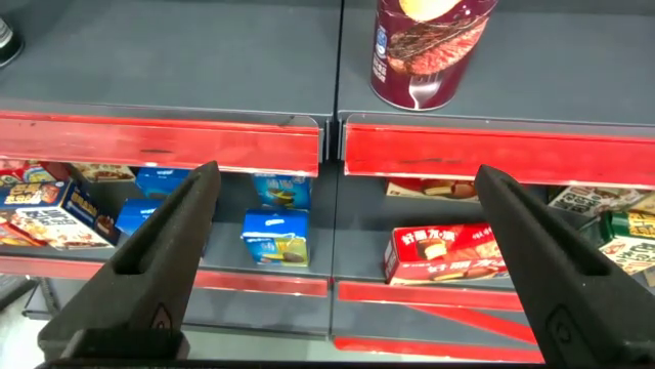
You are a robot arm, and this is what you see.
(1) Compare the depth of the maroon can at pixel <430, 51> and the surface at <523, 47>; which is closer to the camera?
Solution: The maroon can at pixel <430, 51>.
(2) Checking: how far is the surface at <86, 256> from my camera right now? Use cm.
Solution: 59.7 cm.
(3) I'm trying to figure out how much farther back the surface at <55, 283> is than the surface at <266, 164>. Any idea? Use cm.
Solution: 69.0 cm.
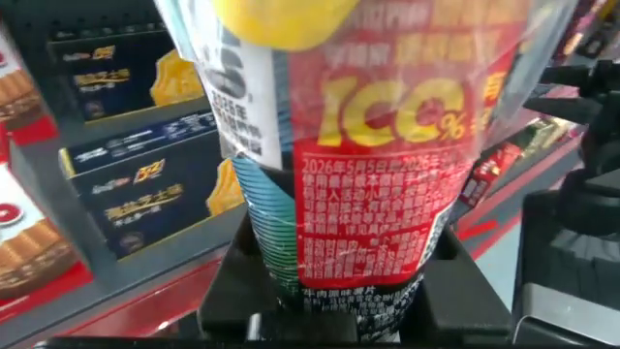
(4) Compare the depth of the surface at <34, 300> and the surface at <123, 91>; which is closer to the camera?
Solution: The surface at <34, 300>.
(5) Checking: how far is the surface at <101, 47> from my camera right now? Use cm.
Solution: 34.2 cm.
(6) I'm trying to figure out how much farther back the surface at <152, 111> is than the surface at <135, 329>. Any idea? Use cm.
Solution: 16.3 cm.
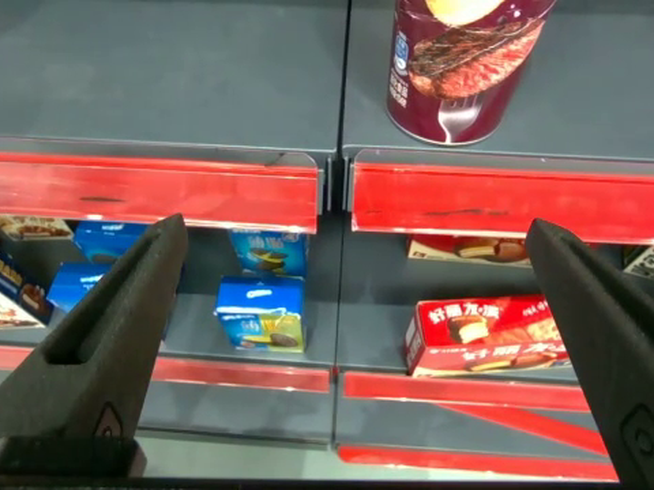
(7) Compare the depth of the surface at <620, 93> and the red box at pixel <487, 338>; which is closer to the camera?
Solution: The surface at <620, 93>.
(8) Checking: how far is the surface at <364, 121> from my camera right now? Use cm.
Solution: 24.4 cm.
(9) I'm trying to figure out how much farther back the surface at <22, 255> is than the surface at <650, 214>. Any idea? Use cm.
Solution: 40.9 cm.
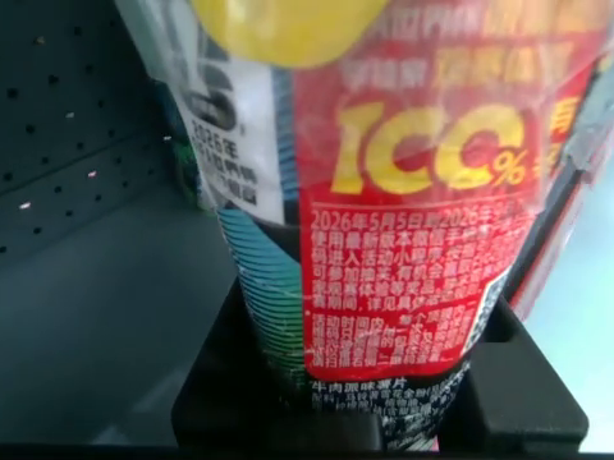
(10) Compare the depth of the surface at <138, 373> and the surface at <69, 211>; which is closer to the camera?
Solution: The surface at <138, 373>.
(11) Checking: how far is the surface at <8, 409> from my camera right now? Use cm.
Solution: 24.2 cm.
